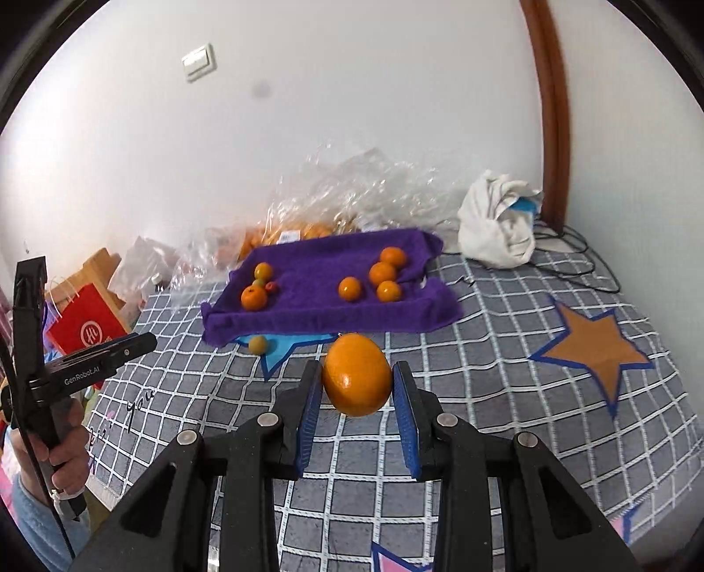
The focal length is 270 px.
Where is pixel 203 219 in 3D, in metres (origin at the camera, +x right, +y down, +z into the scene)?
(-0.432, -0.226, 0.650)

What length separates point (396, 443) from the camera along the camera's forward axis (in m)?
0.219

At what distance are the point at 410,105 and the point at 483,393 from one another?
55.9 cm

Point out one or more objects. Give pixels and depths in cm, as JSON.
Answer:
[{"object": "checked bedspread", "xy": [484, 396], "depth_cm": 23.3}, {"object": "orange", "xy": [357, 381], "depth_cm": 10.4}]

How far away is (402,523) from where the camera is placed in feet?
0.537

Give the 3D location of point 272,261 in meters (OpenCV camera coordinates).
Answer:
(-0.166, -0.075, 0.510)

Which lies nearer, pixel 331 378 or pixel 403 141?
pixel 331 378

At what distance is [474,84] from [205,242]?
27.61 inches

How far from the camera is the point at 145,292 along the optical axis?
59.1 centimetres

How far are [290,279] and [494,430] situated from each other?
0.387 meters

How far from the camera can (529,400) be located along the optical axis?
0.214m

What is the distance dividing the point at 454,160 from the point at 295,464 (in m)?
0.639

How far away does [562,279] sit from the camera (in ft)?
1.126

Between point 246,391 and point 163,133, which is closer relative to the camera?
point 246,391

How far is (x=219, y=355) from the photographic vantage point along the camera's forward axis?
0.354 m

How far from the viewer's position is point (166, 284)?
0.586 m

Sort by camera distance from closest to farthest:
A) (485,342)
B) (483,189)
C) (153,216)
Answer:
1. (485,342)
2. (483,189)
3. (153,216)

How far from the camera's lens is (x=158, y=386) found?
0.315 metres
